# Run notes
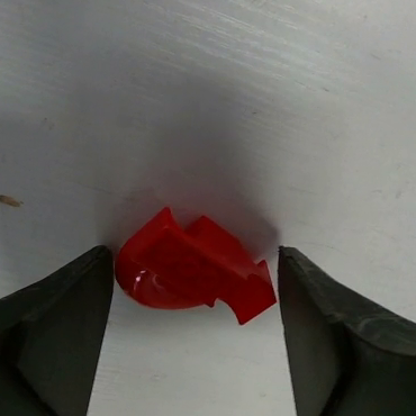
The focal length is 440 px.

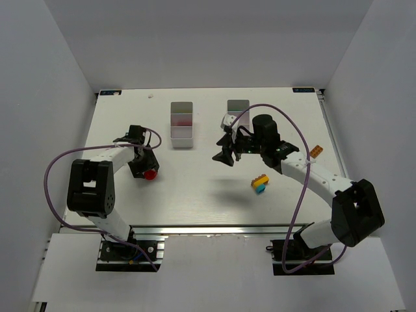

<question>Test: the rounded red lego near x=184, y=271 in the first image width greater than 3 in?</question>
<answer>no</answer>
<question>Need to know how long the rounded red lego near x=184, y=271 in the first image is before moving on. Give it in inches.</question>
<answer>It measures roughly 1.9 in.</answer>
